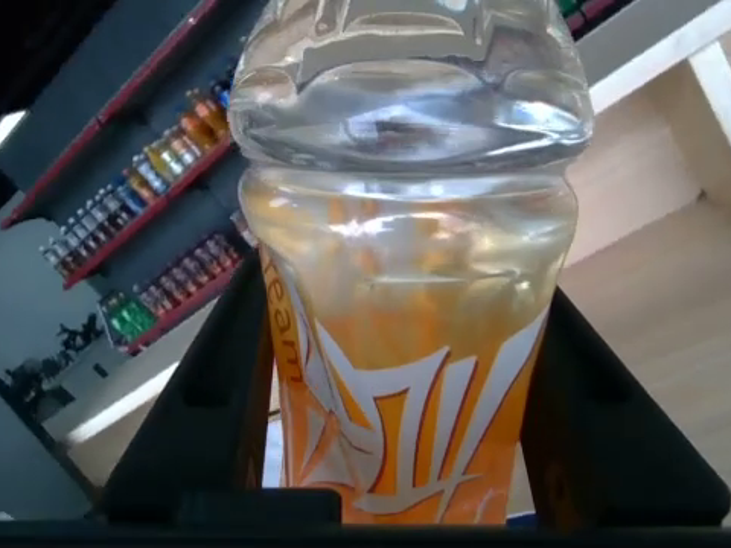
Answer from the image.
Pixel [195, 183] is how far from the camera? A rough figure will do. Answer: about 2.2 m
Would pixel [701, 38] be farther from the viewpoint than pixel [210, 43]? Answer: no
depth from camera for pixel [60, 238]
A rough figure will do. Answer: about 2.2 m
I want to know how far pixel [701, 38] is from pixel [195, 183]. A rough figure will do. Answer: about 2.1 m
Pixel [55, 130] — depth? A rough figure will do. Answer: about 2.1 m
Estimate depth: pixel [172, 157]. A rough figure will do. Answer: about 2.0 m
